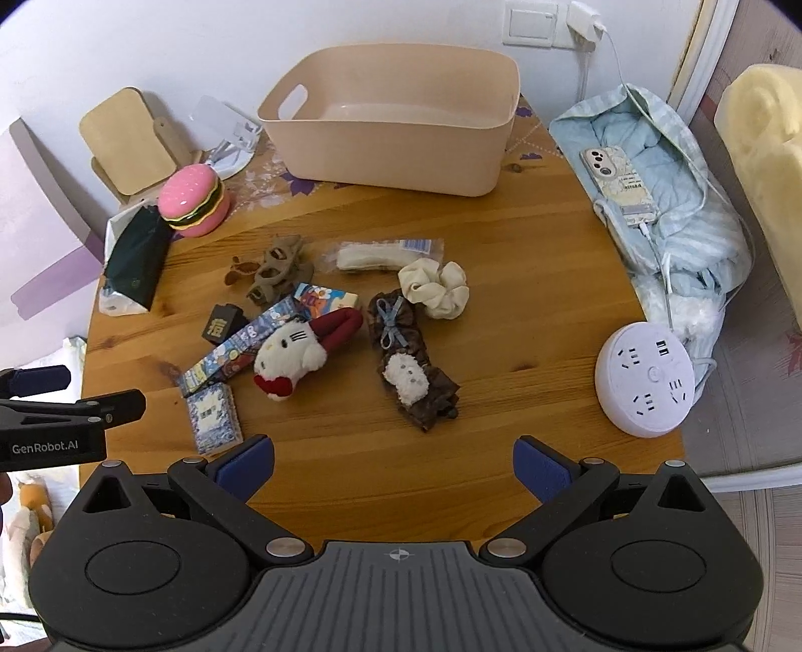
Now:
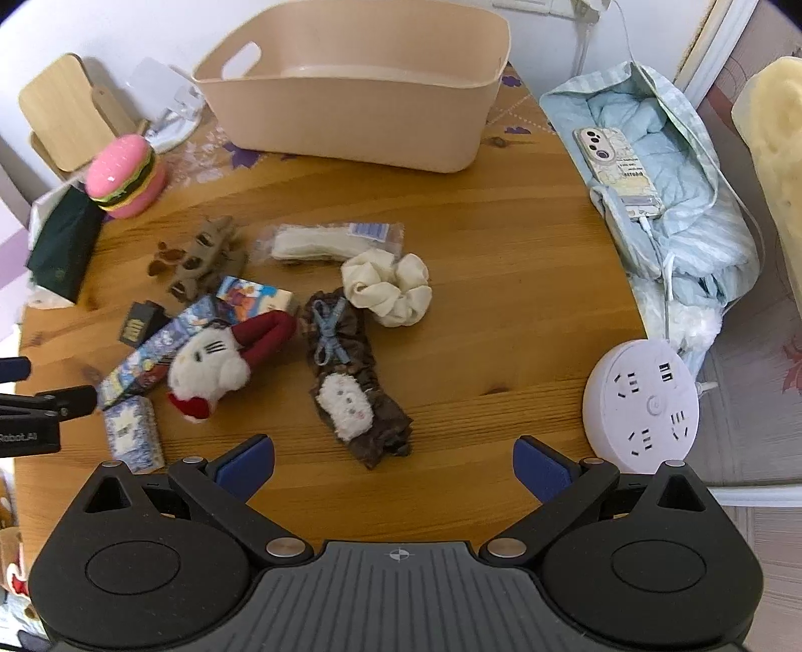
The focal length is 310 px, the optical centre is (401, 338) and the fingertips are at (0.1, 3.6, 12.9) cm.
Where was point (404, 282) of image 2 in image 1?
[448, 283]
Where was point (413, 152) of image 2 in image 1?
[446, 181]
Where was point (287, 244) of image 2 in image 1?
[350, 257]
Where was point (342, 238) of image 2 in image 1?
[395, 251]
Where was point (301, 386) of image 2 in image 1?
[366, 369]
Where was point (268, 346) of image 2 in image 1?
[340, 336]
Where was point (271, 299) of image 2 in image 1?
[340, 300]
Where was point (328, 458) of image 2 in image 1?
[389, 426]
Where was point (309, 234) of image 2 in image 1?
[367, 249]
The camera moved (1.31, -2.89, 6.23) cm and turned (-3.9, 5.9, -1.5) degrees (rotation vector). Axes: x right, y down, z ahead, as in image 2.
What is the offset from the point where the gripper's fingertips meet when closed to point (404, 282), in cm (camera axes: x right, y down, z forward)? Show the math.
Match in image 1: (448, 283)
Lens distortion: small
Without the rotation = (448, 283) rotated by (3.9, -5.9, 1.5) degrees = (418, 262)
Disparity in y = 262 - 282 = -20 px
Pixels from centre = 262 - 338 = -76 px
Depth = (focal length * move down - pixels from centre * move ahead) / disparity = (310 * (-2.89) - (-76) * 6.23) / (-20) = (-895.9 - (-473.48)) / (-20) = -422.42 / (-20) = 21.1 cm
Right of the camera = (x - centre x) * depth / focal length = (404 - 401) * 21.1 / 310 = 0.2 cm
Down from the camera = (y - centre y) * depth / focal length = (282 - 338) * 21.1 / 310 = -3.8 cm
From the fingertips = (right, down, depth) - fingertips = (0.2, -3.8, 21.1) - (0.1, 3.6, 12.9) = (0.1, -7.4, 8.2) cm
Is that point where the fingertips would close? no
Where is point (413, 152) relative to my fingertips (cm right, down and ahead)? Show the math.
Match in image 1: (446, 181)
Lens distortion: too large to triangulate
Estimated depth ≈ 24.1 cm
Right of the camera ≈ 1.0 cm
Down from the camera ≈ -16.5 cm
From the fingertips = (right, down, depth) - fingertips = (1.0, -16.5, 24.1) - (0.1, 3.6, 12.9) = (0.9, -20.1, 11.2) cm
Is that point where the fingertips would close? no
